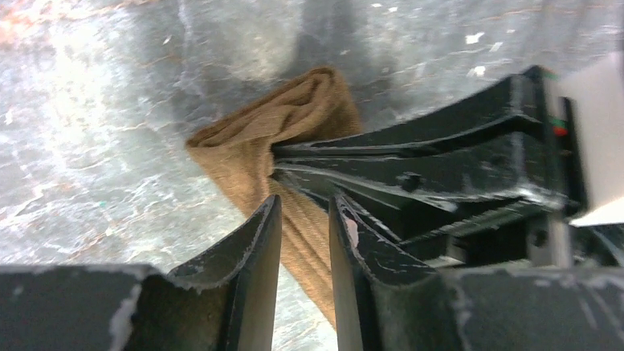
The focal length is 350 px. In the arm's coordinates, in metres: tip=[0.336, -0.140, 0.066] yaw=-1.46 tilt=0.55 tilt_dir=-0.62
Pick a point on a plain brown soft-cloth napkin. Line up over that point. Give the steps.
Plain brown soft-cloth napkin: pixel (306, 113)
Where the gripper would land: (266, 148)
Offset right in the image ≈ 0.015 m
Offset up in the image ≈ 0.027 m
Image right, in the arm's axes = (cos(yaw), sin(yaw)) = (cos(-1.46), sin(-1.46)) = (0.111, -0.994)
Image up, in the arm's axes = (-sin(yaw), cos(yaw)) = (0.994, 0.111)
Move = offset right · image right + offset up · image up = 0.015 · (0.111, -0.994) + 0.027 · (0.994, 0.111) = (0.029, -0.012) m
New position = tip + move = (0.336, -0.140) + (0.029, -0.012) = (0.365, -0.152) m
Distance to move = √(0.029² + (-0.012)²) = 0.031 m
Lined up already (within 0.02 m)? 0.031 ≥ 0.02, so no
